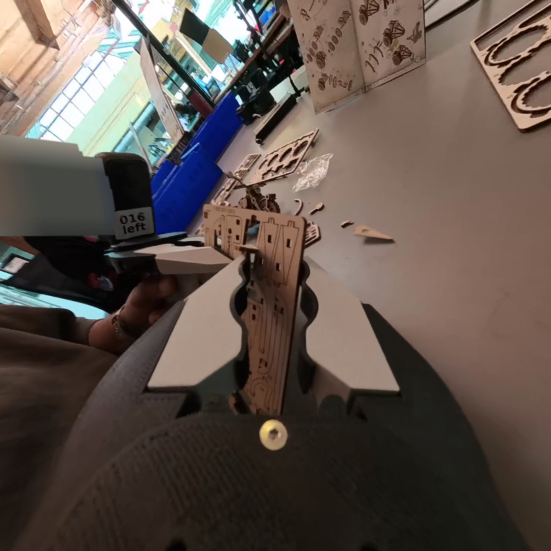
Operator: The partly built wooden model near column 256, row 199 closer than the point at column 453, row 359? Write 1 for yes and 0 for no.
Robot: 0
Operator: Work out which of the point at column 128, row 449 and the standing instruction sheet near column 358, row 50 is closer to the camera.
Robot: The point at column 128, row 449 is the nearer one.
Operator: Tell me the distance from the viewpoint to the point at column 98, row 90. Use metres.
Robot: The camera is 4.907 metres from the point at column 98, row 90.
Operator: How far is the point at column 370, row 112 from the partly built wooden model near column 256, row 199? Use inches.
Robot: Around 7.6 inches, point to point.
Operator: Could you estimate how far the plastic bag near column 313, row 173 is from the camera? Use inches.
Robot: Approximately 12.8 inches.
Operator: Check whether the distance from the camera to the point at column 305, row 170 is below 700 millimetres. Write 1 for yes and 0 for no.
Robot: 1
